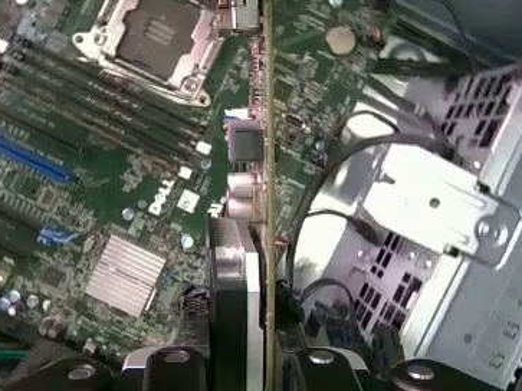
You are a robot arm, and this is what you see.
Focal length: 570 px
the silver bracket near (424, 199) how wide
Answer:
approximately 4.7 cm
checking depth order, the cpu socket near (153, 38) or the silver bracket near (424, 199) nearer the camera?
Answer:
the silver bracket
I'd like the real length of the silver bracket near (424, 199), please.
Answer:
approximately 8.4 cm
